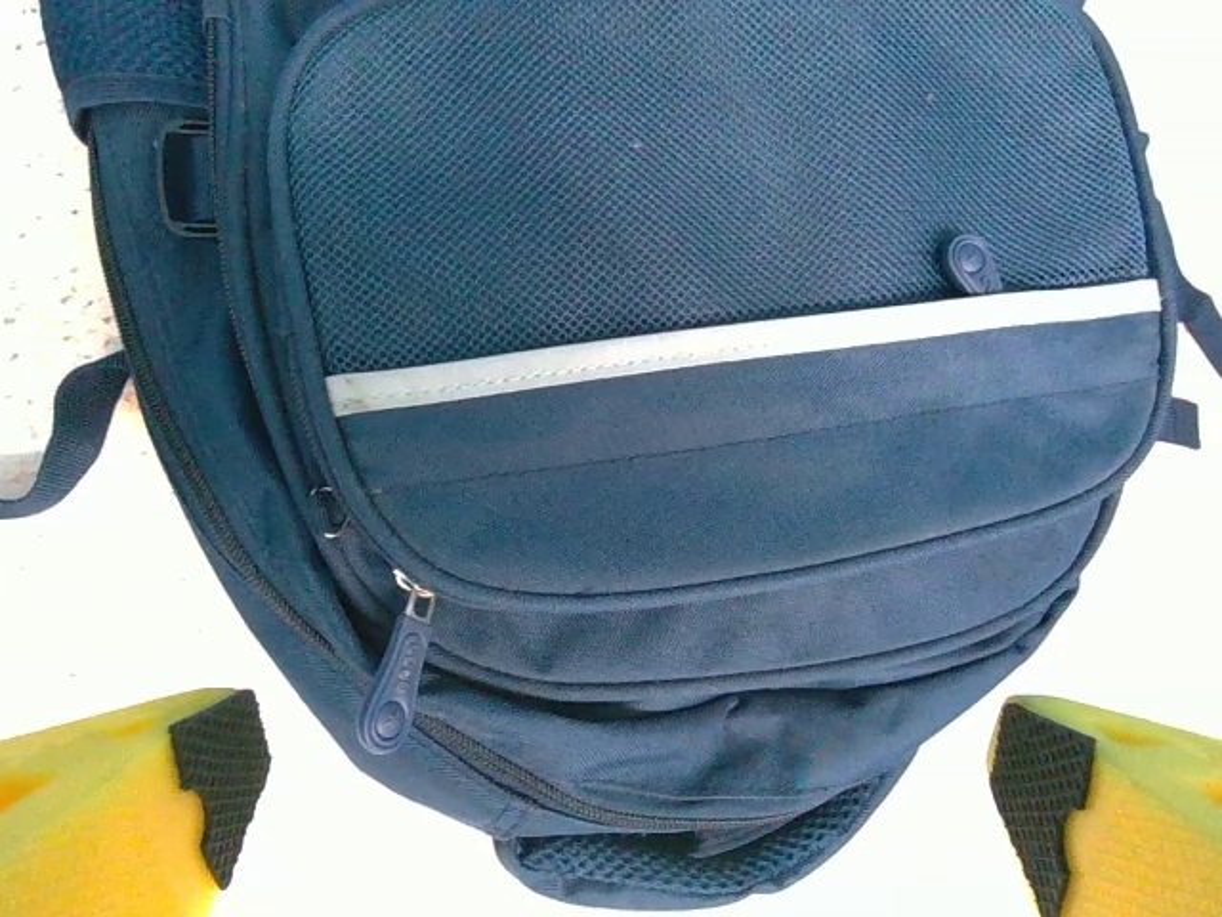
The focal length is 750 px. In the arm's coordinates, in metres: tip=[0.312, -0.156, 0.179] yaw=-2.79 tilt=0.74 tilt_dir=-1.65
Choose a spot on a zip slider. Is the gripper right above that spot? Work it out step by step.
Zip slider: pixel (388, 711)
Where the gripper would land: (482, 663)
Error right in the picture ≈ -0.024 m
Error up in the picture ≈ -0.009 m
Picture right, in the arm's axes = (cos(yaw), sin(yaw)) = (cos(-2.79), sin(-2.79)) = (-0.939, -0.344)
Picture up, in the arm's axes = (-sin(yaw), cos(yaw)) = (0.344, -0.939)
Move = error right * picture right + error up * picture up = -0.024 * (-0.939, -0.344) + (-0.009) * (0.344, -0.939) = (0.019, 0.017) m
New position = tip + move = (0.312, -0.156) + (0.019, 0.017) = (0.331, -0.139) m
Distance to move = sqrt(0.019^2 + 0.017^2) = 0.025 m
Lined up (within 0.02 m)? 0.025 >= 0.02, so no
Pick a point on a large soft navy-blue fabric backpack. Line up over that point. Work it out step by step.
Large soft navy-blue fabric backpack: pixel (655, 386)
Where the gripper would land: (482, 663)
Error right in the picture ≈ 0.034 m
Error up in the picture ≈ 0.066 m
Picture right, in the arm's axes = (cos(yaw), sin(yaw)) = (cos(-2.79), sin(-2.79)) = (-0.939, -0.344)
Picture up, in the arm's axes = (-sin(yaw), cos(yaw)) = (0.344, -0.939)
Move = error right * picture right + error up * picture up = 0.034 * (-0.939, -0.344) + 0.066 * (0.344, -0.939) = (-0.009, -0.074) m
New position = tip + move = (0.312, -0.156) + (-0.009, -0.074) = (0.303, -0.230) m
Distance to move = sqrt((-0.009)^2 + (-0.074)^2) = 0.075 m
Lined up to begin with (within 0.02 m)? 0.075 >= 0.02, so no
